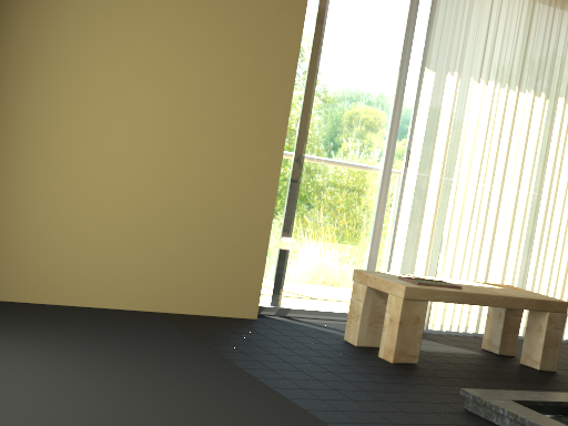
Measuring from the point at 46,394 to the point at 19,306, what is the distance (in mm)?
1587

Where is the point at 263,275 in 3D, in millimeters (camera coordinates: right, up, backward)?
(-117, -360, -5678)

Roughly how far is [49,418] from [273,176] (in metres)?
2.68

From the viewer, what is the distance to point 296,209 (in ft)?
19.4

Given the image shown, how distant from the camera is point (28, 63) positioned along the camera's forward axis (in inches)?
195

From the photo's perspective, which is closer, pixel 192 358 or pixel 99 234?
pixel 192 358

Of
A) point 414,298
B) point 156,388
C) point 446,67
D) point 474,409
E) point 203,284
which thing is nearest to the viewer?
point 156,388

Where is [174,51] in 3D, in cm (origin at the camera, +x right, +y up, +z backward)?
(-58, 87, -528)

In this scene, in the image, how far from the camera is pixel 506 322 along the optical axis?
5.75 metres

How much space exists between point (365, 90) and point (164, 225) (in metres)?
1.56

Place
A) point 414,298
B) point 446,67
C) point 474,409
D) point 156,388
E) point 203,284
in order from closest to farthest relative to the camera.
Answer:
point 156,388 < point 474,409 < point 414,298 < point 203,284 < point 446,67

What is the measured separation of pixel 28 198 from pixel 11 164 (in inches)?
7.4

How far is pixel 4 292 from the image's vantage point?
5.04 metres

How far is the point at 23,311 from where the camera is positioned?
4.87 metres

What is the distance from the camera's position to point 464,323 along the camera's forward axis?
6338 millimetres

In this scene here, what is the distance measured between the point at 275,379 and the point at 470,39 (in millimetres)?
2842

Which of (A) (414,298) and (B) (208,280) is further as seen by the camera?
(B) (208,280)

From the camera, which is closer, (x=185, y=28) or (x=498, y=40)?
(x=185, y=28)

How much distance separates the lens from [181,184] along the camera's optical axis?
539 cm

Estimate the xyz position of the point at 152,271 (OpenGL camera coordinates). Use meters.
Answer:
(-0.71, -0.32, -5.38)

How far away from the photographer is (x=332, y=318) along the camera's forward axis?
20.0 feet

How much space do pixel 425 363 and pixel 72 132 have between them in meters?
2.19

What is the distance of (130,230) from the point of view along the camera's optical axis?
5.29 metres
